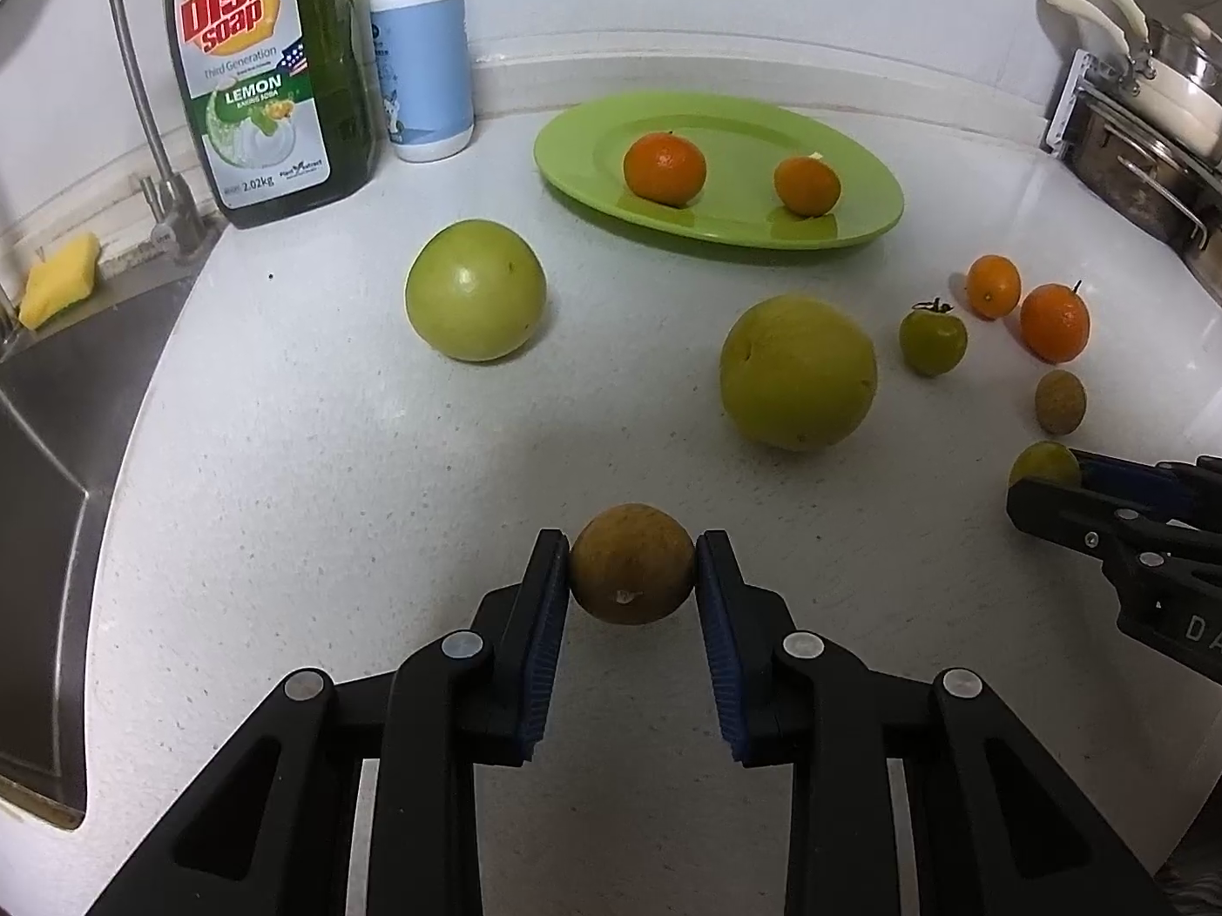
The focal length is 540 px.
**Which would the camera see as farther away: the white counter near column 290, row 446 or the small brown round fruit near column 631, row 565?
(1) the small brown round fruit (2) the white counter**
(2)

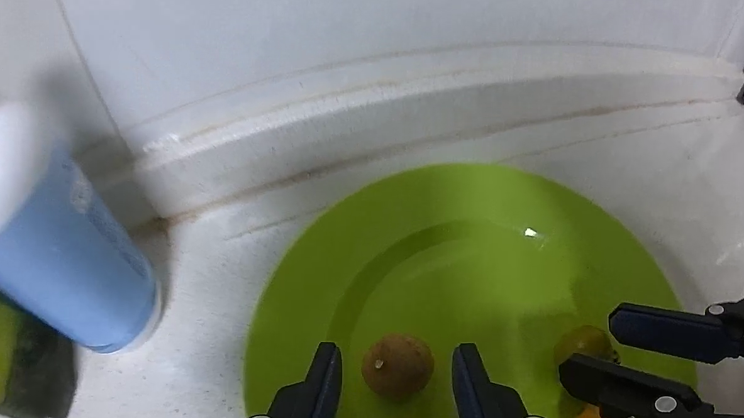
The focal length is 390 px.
**Which would the camera see as farther away: the green plate near column 464, row 205 or the brown round fruit near column 397, row 366?
(1) the green plate (2) the brown round fruit**
(1)

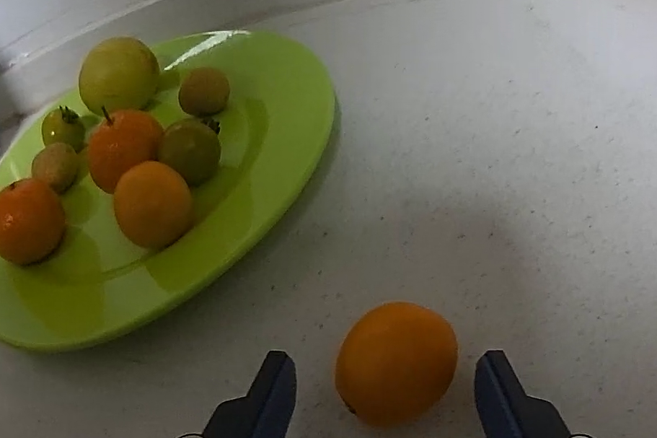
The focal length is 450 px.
**Which would the camera see as farther away: the orange near column 397, row 373 or the green plate near column 271, row 193?
(1) the green plate (2) the orange**
(1)

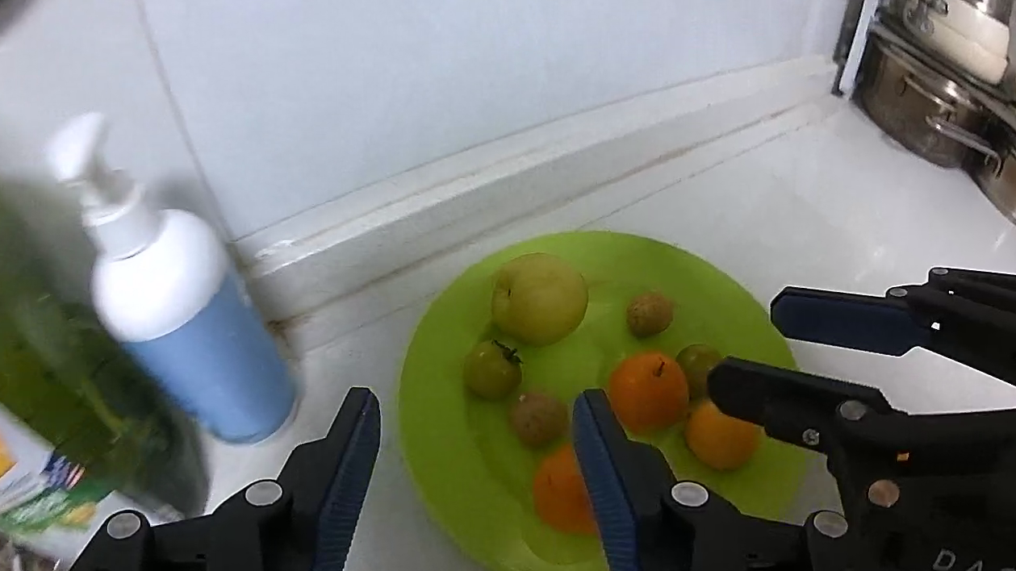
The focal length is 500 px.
**Which would the camera see as farther away: the pale pear near column 538, row 298 or the blue pump bottle near column 182, row 308?
(1) the blue pump bottle (2) the pale pear**
(2)

